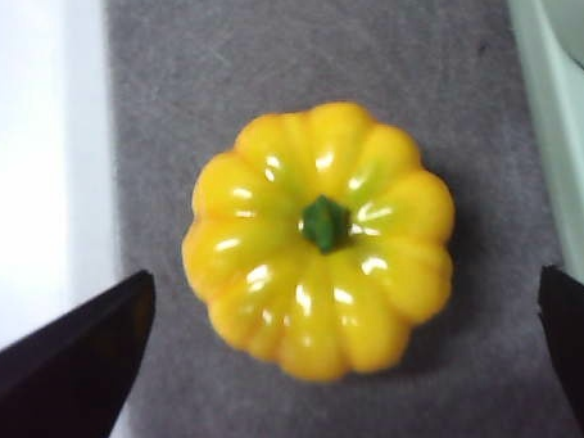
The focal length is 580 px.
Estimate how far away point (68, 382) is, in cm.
9.1
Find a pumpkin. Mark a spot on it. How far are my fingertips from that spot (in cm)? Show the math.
Where the fingertips would meet: at (351, 288), depth: about 12.3 cm
Pumpkin: at (320, 240), depth: about 15.3 cm
Forward = object depth - fingertip depth = 15.3 - 12.3 = 3.0 cm
Right of the fingertips: about -0.8 cm
Down from the fingertips: about -0.6 cm
Straight-line distance = sqrt(forward^2 + right^2 + down^2) = sqrt(3.0^2 + (-0.8)^2 + (-0.6)^2) = 3.2 cm
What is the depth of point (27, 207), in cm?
21.3
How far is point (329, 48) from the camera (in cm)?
22.5
